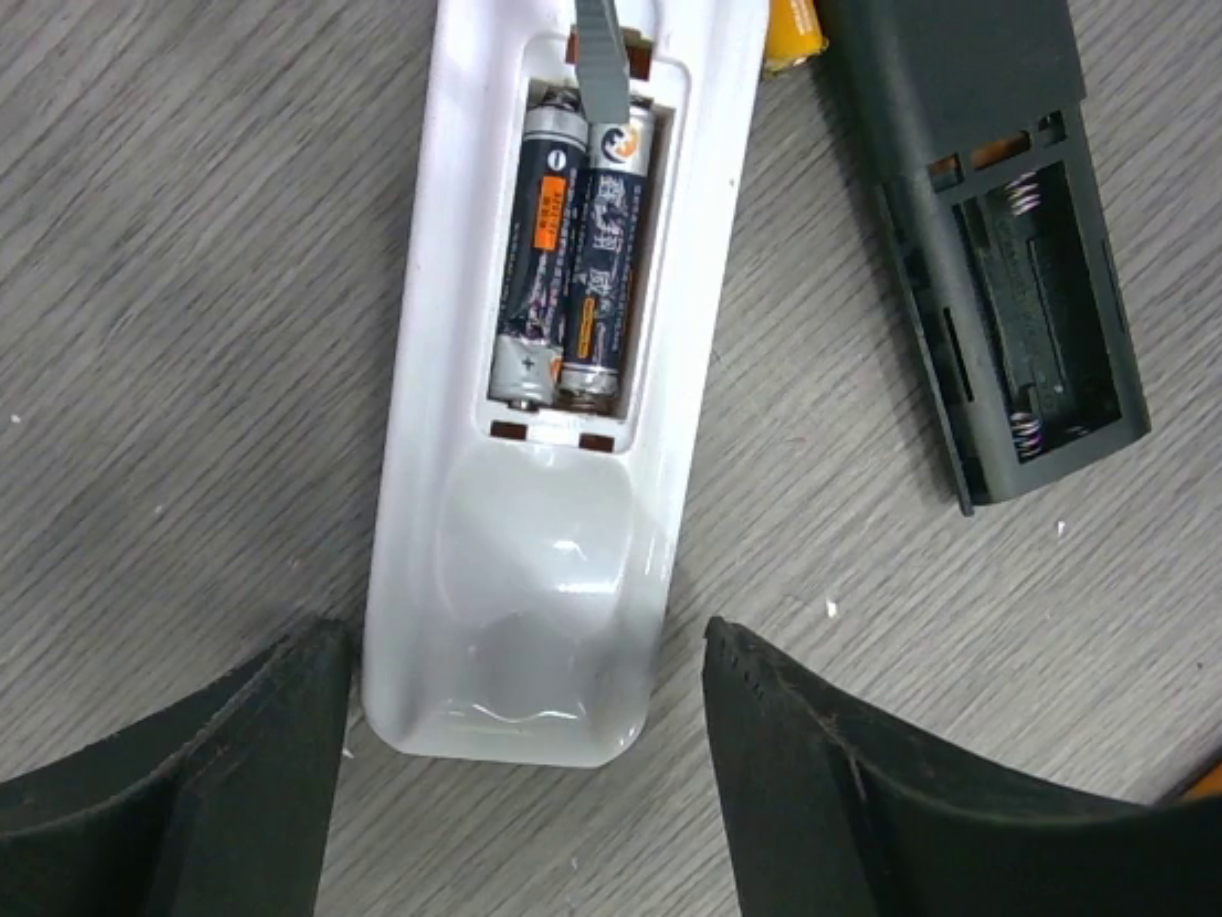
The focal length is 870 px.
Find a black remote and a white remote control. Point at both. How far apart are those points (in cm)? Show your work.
Black remote: pixel (997, 244), depth ~ 14.6 cm
White remote control: pixel (540, 443), depth ~ 13.5 cm
Gap across the image ~ 8.5 cm
Depth gap = 14.6 - 13.5 = 1.1 cm
Distance = sqrt(gap across the image**2 + depth gap**2) = sqrt(8.5**2 + 1.1**2) = 8.6 cm
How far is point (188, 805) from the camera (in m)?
0.08
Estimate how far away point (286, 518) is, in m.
0.15
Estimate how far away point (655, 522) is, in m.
0.14
